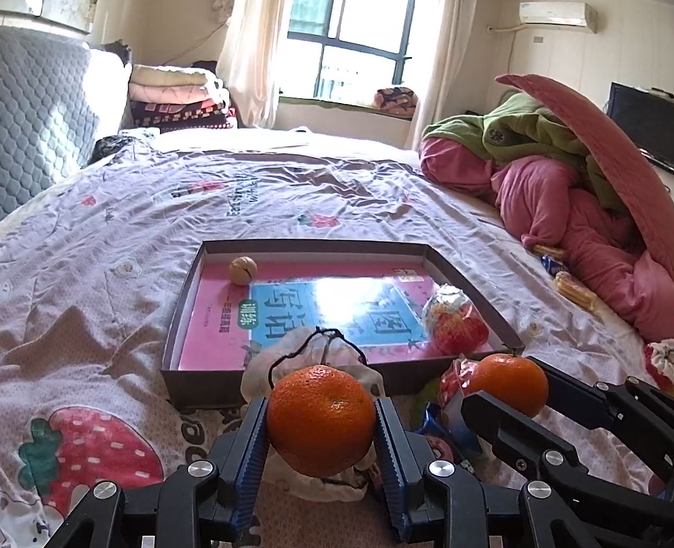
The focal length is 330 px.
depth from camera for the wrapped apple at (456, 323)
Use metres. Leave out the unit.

0.251

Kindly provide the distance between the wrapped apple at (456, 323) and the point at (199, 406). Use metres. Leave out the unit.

0.207

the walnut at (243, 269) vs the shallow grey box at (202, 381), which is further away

walnut

